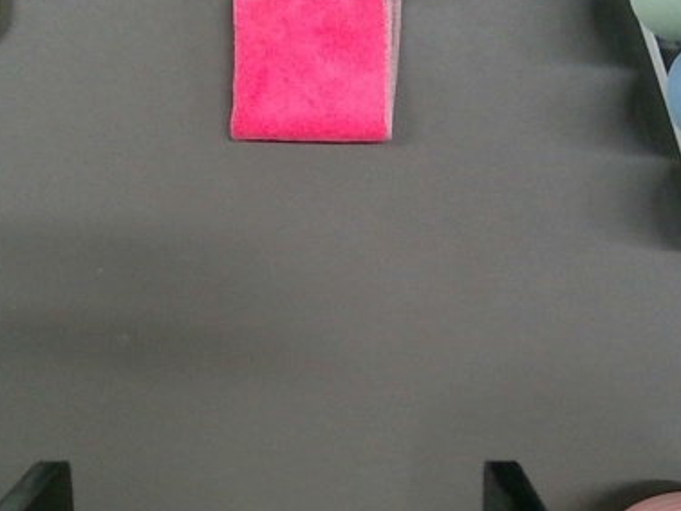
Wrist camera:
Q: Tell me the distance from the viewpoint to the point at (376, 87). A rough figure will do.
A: 51 cm, roughly.
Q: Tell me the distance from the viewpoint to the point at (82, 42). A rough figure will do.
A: 52 cm, roughly.
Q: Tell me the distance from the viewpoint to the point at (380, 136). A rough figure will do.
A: 52 cm, roughly.
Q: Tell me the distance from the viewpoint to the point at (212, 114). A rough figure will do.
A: 53 cm, roughly.
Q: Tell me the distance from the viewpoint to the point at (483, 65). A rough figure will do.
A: 53 cm, roughly.
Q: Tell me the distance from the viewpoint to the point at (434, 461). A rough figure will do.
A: 61 cm, roughly.
